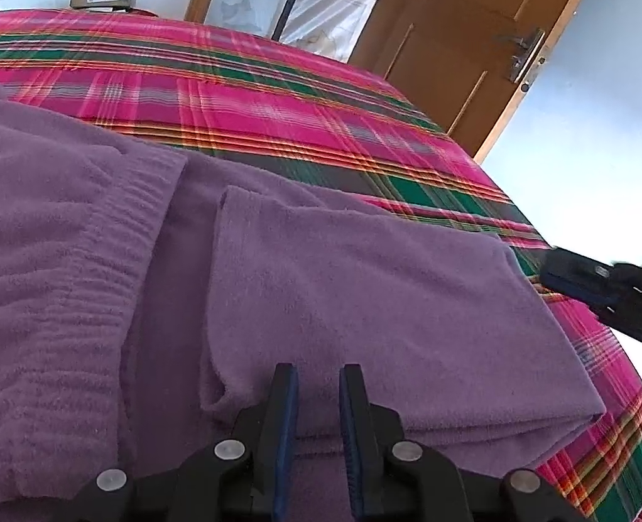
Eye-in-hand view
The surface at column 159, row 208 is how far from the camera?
146 mm
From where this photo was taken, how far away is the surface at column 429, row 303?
179 mm
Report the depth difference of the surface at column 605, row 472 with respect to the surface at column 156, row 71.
-152 mm
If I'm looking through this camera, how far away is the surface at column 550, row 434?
152 mm
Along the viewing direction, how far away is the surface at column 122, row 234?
122 mm
